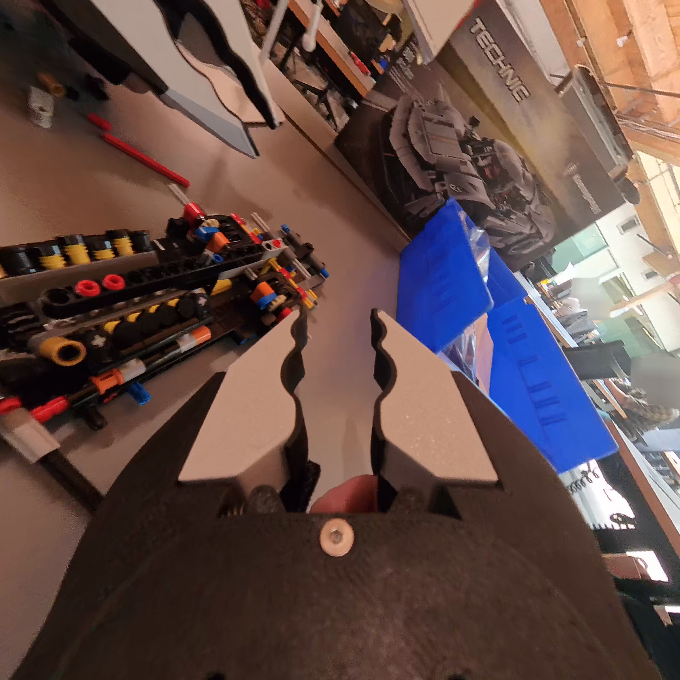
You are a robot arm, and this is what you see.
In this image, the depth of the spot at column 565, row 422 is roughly 12 inches.
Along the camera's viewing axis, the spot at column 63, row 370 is 4 inches out.
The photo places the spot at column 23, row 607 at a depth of 3 inches.
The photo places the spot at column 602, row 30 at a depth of 177 inches.
